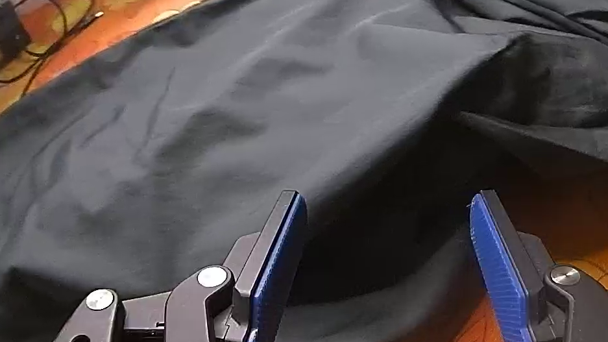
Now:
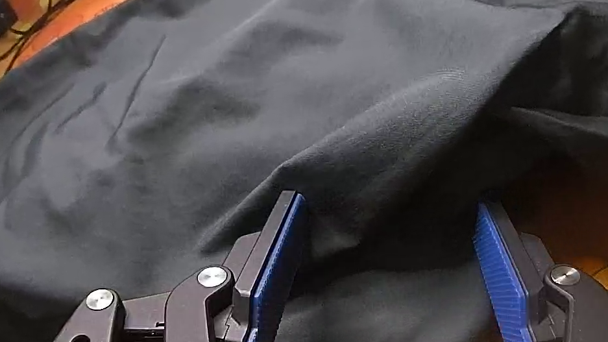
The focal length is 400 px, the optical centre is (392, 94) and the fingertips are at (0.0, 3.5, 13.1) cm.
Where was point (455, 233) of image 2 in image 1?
[427, 229]
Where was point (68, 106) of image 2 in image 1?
[90, 124]
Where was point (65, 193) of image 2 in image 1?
[95, 199]
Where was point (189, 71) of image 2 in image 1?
[202, 98]
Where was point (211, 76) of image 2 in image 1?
[221, 103]
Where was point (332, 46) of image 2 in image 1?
[323, 75]
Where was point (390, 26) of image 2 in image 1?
[371, 57]
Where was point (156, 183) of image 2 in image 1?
[177, 191]
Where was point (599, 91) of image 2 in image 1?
[540, 104]
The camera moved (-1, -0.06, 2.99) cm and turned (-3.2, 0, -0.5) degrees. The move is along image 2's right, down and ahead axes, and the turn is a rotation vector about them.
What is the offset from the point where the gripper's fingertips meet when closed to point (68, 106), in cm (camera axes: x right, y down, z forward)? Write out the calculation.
Same point in image 1: (90, 124)
Lens distortion: too large to triangulate
Estimated depth ≈ 16.1 cm
Right of the camera ≈ -17.2 cm
Down from the camera ≈ 0.6 cm
Offset = (right, down, depth) - fingertips = (-17.2, 0.6, 16.1) - (0.0, 3.5, 13.1) = (-17.2, -2.9, 3.0) cm
Between the fingers? no
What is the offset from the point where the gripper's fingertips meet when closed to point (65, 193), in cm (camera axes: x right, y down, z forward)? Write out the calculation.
Same point in image 1: (95, 199)
Lens distortion: too large to triangulate
Estimated depth ≈ 11.1 cm
Right of the camera ≈ -12.4 cm
Down from the camera ≈ 3.8 cm
Offset = (right, down, depth) - fingertips = (-12.4, 3.8, 11.1) - (0.0, 3.5, 13.1) = (-12.4, 0.3, -2.0) cm
Between the fingers? no
